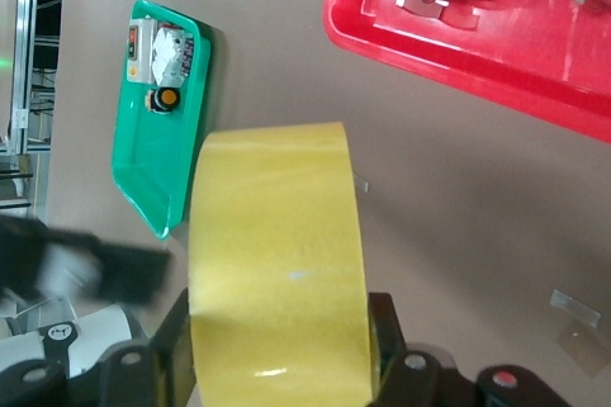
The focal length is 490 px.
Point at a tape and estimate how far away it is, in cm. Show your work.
Position in the image: (278, 294)
Opposite edges: (190, 289), (363, 274)
Size in pixels = sqrt((363 - 190)^2 + (289 - 274)^2) = 174 px
Actual size ≈ 4.9 cm
Distance from the camera = focal length * actual size / size in pixels = 490 * 4.9 / 174 = 13.8 cm
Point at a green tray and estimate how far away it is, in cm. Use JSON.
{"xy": [155, 143], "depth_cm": 81.9}
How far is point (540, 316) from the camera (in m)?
0.336
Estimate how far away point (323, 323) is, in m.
0.135
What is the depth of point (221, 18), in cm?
65.5
